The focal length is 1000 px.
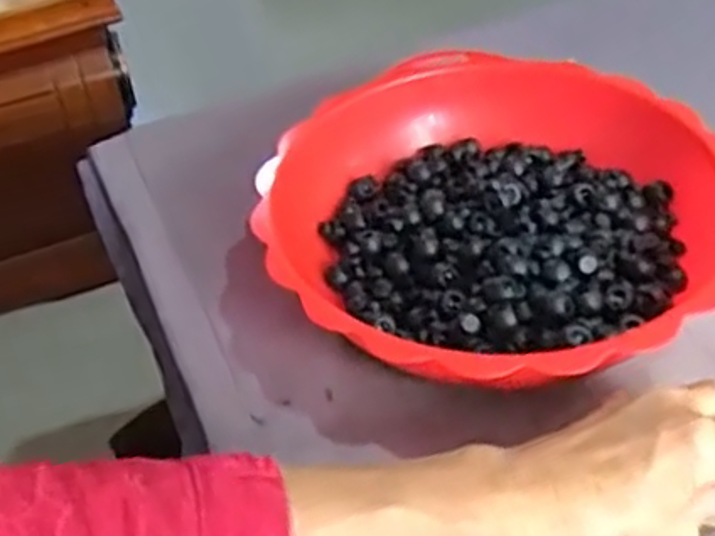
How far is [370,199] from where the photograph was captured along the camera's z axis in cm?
58.2

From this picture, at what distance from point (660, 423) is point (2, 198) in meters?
1.047

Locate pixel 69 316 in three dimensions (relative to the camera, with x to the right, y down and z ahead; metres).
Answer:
(-0.396, 0.065, 1.373)

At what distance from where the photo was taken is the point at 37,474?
0.355 m

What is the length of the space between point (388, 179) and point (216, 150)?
0.581ft

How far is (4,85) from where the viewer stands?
1138 mm

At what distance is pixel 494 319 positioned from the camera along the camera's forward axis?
0.468m

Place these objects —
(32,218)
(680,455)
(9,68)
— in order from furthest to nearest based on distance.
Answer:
(32,218) → (9,68) → (680,455)

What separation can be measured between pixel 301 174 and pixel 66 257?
2.908 ft

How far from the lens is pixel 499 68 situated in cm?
60.2

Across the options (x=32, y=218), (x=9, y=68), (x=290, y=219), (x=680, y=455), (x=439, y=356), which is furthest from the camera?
(x=32, y=218)

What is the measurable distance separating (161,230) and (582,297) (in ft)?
0.899

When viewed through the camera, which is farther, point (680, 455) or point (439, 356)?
point (439, 356)

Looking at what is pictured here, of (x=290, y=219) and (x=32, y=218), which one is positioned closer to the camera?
(x=290, y=219)

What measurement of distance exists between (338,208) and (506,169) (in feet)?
0.326

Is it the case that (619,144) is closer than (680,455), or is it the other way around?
(680,455)

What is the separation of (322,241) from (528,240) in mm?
121

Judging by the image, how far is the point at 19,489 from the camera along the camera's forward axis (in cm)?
34.9

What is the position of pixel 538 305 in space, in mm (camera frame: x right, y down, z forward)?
(84, 17, 471)

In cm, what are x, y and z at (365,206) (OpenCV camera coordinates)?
(0.4, -3.6, 57.8)

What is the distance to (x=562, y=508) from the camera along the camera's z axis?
1.265ft

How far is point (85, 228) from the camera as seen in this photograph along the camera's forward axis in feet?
4.439

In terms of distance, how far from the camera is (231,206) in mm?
698
